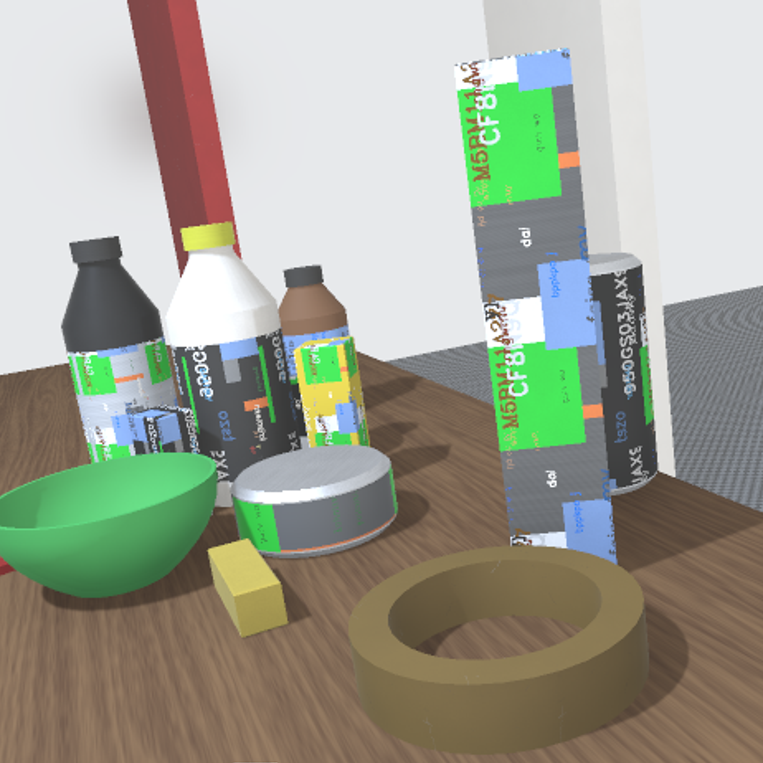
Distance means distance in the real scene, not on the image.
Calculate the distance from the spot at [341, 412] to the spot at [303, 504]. 9.9 centimetres.
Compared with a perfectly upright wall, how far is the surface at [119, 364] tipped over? 0°.
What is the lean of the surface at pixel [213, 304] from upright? 32°.
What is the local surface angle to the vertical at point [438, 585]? 1°.
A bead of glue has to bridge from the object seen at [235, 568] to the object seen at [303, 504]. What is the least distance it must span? 1.7 centimetres.
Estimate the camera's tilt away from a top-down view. 79°.
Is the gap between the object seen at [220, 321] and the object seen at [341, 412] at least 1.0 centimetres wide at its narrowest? Yes.
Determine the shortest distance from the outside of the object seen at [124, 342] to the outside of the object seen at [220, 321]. 2.4 centimetres.
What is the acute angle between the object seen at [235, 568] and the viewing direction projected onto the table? 19°.
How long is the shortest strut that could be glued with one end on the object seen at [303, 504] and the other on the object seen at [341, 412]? 1.2 centimetres.
